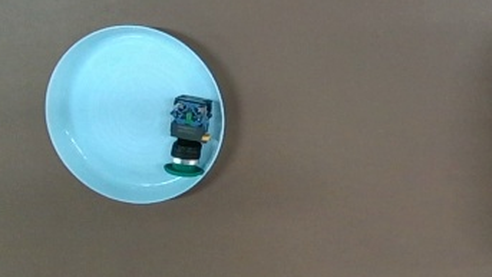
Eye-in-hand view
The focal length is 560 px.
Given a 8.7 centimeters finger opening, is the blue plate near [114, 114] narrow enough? nope
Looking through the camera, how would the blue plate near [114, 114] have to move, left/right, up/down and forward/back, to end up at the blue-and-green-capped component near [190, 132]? right by 8.6 centimeters, down by 1.8 centimeters, back by 2.7 centimeters
